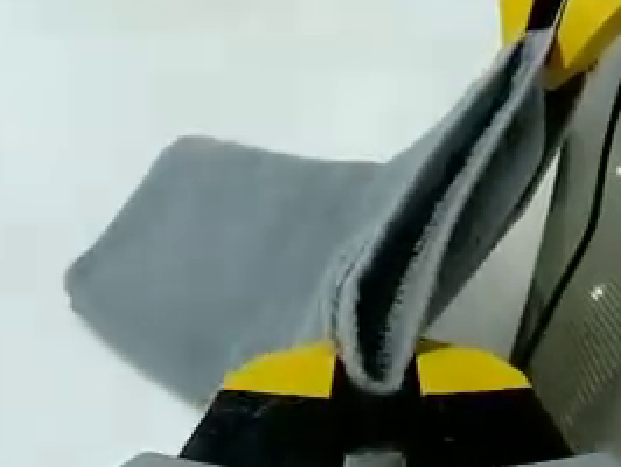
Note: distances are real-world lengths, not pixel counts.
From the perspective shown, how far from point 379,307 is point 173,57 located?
0.49 meters

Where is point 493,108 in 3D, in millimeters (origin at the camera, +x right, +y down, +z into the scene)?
(58, -39, 145)

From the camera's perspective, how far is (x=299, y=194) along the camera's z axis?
0.37 m

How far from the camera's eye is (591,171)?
30.1 centimetres

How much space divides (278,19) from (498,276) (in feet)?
1.28

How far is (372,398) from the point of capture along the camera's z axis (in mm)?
97

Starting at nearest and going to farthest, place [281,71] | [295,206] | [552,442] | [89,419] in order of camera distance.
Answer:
[552,442] → [89,419] → [295,206] → [281,71]

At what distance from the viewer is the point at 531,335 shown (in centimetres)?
27.1

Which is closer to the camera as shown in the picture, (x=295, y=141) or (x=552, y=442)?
(x=552, y=442)

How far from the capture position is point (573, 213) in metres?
0.30

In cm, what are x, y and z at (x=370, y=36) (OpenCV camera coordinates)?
(5.9, -20.2, 48.0)

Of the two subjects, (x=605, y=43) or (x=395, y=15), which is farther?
(x=395, y=15)

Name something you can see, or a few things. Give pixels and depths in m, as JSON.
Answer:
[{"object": "grey towel", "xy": [276, 239], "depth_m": 0.349}]

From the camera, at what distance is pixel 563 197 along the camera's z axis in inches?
12.50

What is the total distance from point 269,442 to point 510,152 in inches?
4.53

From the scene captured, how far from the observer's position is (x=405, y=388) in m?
0.10

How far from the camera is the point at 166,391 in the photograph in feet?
0.96

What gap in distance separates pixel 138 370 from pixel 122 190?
6.52 inches
